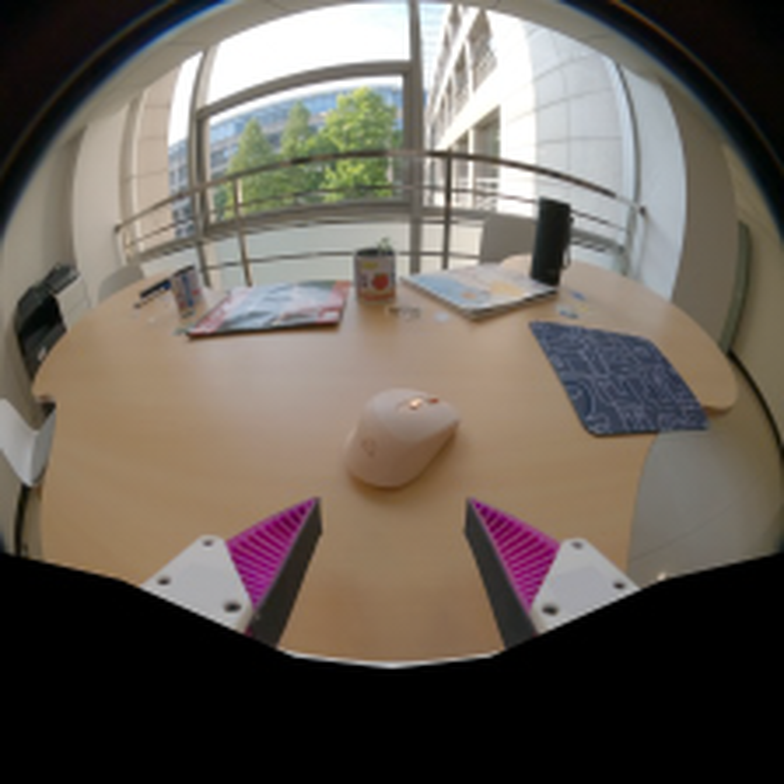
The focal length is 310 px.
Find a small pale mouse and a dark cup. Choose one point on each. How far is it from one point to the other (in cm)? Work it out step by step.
Small pale mouse: pixel (397, 435), depth ≈ 23.8 cm
Dark cup: pixel (554, 225), depth ≈ 54.3 cm
Offset across the image ≈ 54.4 cm
Depth offset = 54.3 − 23.8 = 30.5 cm
Distance = √(offset across the image² + depth offset²) = √(54.4² + 30.5²) = 62.4 cm
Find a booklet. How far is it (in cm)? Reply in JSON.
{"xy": [309, 302], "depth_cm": 50.5}
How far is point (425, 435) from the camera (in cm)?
24.4
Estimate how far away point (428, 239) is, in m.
1.688
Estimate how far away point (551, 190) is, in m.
1.439
